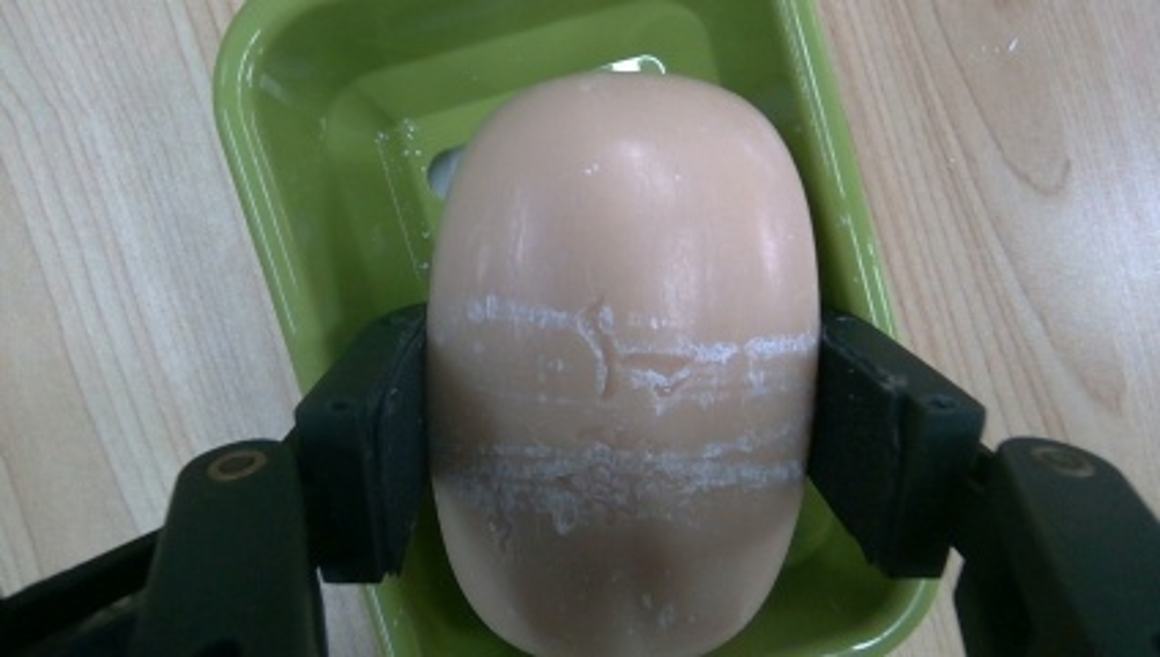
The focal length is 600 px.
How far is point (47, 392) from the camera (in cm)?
12.1
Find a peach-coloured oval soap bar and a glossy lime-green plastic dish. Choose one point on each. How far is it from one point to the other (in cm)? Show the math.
Peach-coloured oval soap bar: at (622, 321), depth ≈ 7.3 cm
Glossy lime-green plastic dish: at (365, 83), depth ≈ 10.7 cm
Difference in the image plane ≈ 6.2 cm
Depth difference = 10.7 - 7.3 = 3.4 cm
Straight-line distance = √(difference in the image plane² + depth difference²) = √(6.2² + 3.4²) = 7.1 cm
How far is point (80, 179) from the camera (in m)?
0.12
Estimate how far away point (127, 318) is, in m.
0.12
